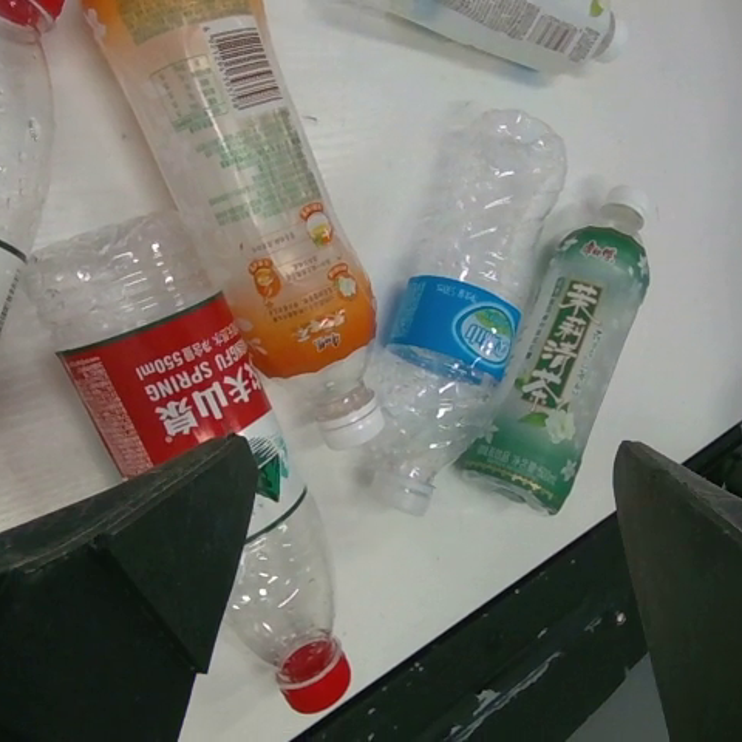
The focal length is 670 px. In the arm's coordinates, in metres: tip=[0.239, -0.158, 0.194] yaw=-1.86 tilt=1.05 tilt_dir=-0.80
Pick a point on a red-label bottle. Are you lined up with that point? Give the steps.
Red-label bottle: pixel (167, 393)
Going straight down, the gripper lands at: (214, 415)
Error right in the picture ≈ -0.017 m
Error up in the picture ≈ 0.008 m
Picture right, in the arm's axes = (cos(yaw), sin(yaw)) = (cos(-1.86), sin(-1.86)) = (-0.285, -0.958)
Picture up, in the arm's axes = (-sin(yaw), cos(yaw)) = (0.958, -0.285)
Move = error right × picture right + error up × picture up = -0.017 × (-0.285, -0.958) + 0.008 × (0.958, -0.285) = (0.013, 0.014) m
Target = tip + move = (0.239, -0.158) + (0.013, 0.014) = (0.252, -0.144) m
Length of the move = √(0.013² + 0.014²) = 0.019 m
Lined up (within 0.02 m)? 0.019 < 0.02, so yes
